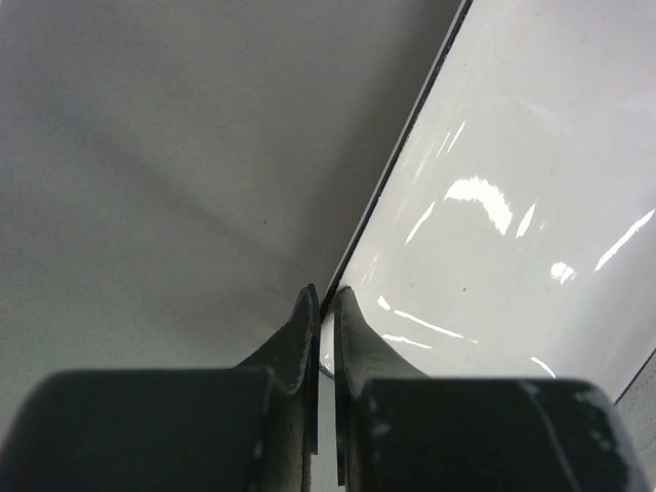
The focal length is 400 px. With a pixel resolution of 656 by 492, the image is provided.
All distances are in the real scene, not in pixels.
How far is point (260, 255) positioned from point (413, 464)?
0.144 meters

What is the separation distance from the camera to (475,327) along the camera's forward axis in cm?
18.8

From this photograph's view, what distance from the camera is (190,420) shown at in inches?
1.22

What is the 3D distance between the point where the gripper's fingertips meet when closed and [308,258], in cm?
2.8

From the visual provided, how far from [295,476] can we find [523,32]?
16.6 centimetres

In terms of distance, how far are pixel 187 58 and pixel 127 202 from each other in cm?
5.7

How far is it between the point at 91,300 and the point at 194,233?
1.97 inches

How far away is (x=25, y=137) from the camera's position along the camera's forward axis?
0.137 meters

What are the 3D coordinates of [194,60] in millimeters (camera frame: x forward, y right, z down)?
(139, -49, -65)

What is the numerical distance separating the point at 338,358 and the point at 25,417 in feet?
0.192

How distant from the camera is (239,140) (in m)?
0.151

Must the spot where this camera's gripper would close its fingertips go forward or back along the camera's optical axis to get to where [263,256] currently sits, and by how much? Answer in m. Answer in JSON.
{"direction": "forward", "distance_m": 0.019}

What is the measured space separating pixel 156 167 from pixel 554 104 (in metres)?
0.157

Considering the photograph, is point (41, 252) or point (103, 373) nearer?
point (103, 373)

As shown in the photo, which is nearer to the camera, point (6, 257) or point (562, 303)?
point (6, 257)

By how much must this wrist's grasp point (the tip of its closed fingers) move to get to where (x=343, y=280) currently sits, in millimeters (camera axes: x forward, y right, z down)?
(26, 6, -4)

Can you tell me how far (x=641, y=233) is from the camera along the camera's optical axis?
18.6 cm

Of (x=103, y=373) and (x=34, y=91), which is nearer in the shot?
(x=103, y=373)

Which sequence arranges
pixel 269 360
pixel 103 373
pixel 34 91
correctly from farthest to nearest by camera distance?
pixel 34 91 > pixel 269 360 > pixel 103 373

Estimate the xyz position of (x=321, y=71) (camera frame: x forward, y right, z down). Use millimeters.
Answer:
(148, -5, -65)

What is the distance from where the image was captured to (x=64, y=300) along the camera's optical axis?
0.158m

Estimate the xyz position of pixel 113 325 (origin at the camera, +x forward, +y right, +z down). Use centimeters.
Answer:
(16.6, -9.2, 3.2)

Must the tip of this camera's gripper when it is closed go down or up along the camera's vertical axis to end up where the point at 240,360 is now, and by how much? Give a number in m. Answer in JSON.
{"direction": "down", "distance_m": 0.032}

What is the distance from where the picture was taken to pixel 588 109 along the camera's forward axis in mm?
163

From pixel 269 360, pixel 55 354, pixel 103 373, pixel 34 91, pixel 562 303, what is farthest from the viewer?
pixel 562 303

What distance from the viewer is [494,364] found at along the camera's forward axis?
0.649 feet

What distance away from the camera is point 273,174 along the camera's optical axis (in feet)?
0.516
